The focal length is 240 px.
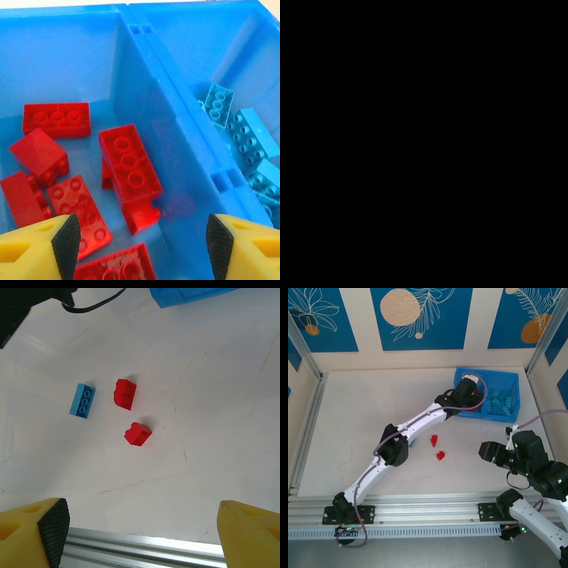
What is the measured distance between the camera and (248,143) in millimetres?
262

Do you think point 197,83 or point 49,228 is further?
point 197,83

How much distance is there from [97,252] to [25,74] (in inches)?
6.61

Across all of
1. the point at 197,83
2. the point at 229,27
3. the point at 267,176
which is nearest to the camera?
the point at 267,176

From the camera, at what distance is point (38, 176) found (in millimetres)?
192

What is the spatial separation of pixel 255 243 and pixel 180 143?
0.087 m

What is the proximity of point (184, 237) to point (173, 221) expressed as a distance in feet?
0.049

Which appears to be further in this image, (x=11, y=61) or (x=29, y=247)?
(x=11, y=61)

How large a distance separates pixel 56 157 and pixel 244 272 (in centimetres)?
17.3

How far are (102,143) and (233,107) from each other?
0.196 meters

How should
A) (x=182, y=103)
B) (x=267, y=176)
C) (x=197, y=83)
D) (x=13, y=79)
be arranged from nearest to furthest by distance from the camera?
1. (x=182, y=103)
2. (x=13, y=79)
3. (x=267, y=176)
4. (x=197, y=83)

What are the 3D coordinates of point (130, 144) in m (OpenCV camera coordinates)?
(-0.008, 0.004, 0.197)

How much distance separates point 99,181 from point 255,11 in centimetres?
24.2

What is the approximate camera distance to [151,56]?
0.576 ft

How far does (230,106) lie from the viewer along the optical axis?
28.6 cm

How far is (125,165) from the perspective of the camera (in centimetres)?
18.8

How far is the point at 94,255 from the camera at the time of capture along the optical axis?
0.638 feet

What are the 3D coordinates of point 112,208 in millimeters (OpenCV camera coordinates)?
(-25, 64, 218)

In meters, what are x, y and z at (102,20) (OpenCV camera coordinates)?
(-0.031, -0.100, 0.193)

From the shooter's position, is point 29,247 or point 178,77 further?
point 178,77

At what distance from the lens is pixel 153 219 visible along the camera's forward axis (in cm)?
19.1

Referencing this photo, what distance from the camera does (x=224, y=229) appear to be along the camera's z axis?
7.6cm

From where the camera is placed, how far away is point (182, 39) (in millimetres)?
243
